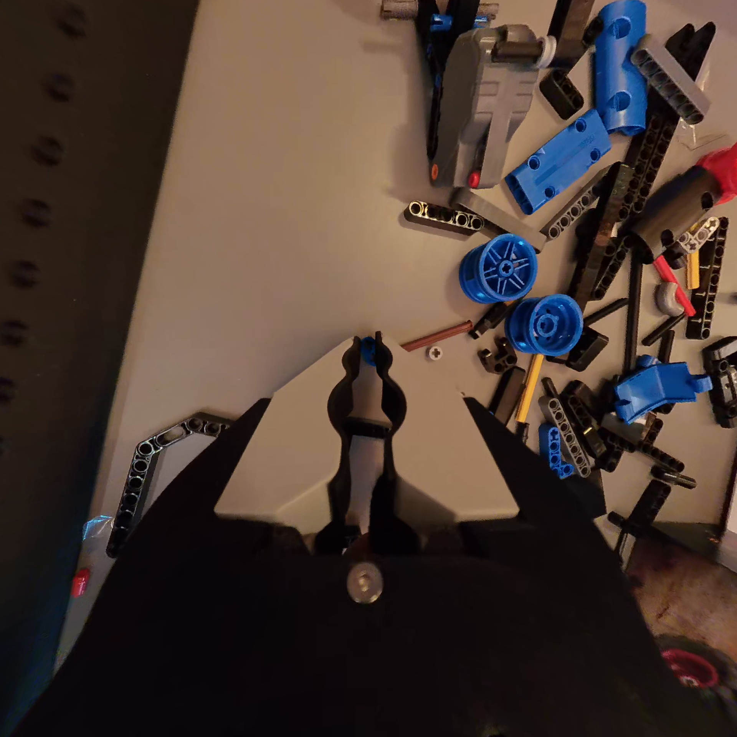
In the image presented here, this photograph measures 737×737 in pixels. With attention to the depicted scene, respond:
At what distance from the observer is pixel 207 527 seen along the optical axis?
0.060 m

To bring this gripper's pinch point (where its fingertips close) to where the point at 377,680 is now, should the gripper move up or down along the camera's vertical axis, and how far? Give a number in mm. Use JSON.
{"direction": "down", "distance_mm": 55}

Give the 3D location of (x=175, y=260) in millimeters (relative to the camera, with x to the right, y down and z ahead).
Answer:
(-85, -48, 136)

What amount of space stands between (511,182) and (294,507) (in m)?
0.181

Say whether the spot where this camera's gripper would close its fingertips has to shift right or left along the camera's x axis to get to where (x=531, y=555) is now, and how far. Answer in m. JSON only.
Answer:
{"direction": "right", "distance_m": 0.029}

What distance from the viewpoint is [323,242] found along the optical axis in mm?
147

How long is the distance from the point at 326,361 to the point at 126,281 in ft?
0.301

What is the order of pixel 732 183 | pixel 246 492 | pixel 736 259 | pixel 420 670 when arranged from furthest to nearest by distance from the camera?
pixel 736 259, pixel 732 183, pixel 246 492, pixel 420 670

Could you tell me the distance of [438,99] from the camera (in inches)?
5.45

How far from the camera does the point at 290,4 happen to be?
13.2cm

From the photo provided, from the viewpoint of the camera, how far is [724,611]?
0.160 metres

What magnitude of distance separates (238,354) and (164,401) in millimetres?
39

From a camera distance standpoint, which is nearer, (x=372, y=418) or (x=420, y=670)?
(x=420, y=670)

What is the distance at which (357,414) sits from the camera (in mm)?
161

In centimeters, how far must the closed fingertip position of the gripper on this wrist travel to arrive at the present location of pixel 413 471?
9.0

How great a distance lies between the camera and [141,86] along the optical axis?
0.377 feet

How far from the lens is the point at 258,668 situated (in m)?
0.041

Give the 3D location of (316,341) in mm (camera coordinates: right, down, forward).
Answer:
(-26, -13, 153)

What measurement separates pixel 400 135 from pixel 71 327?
0.162m

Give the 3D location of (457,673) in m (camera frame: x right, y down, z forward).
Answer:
(0.012, 0.040, 0.041)

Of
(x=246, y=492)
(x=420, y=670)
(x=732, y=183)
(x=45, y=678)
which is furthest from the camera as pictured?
(x=732, y=183)

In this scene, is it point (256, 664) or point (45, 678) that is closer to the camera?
point (256, 664)

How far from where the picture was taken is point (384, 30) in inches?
5.54

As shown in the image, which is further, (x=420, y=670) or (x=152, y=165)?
(x=152, y=165)

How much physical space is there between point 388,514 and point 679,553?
17.7cm

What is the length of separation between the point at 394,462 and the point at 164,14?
17.9 cm

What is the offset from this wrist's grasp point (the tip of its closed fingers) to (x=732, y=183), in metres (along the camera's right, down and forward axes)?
(0.195, -0.085, 0.014)
